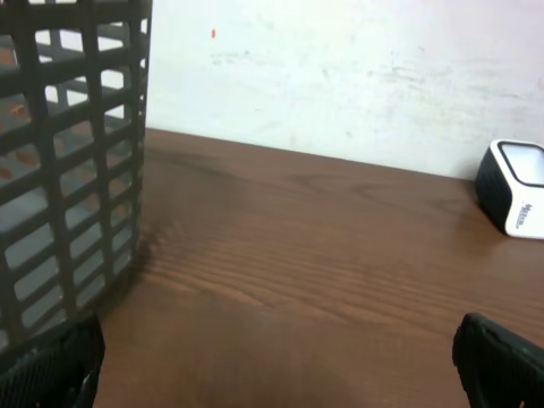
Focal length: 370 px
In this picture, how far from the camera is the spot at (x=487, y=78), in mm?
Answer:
516 millimeters
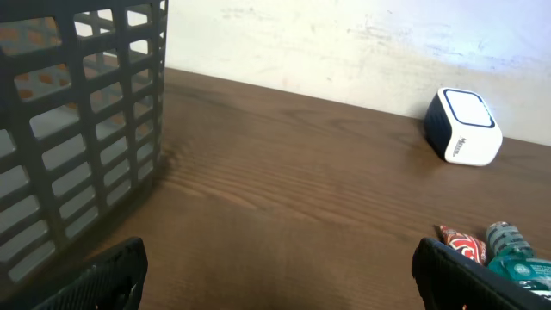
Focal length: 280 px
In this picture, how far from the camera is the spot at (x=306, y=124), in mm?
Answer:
493 millimeters
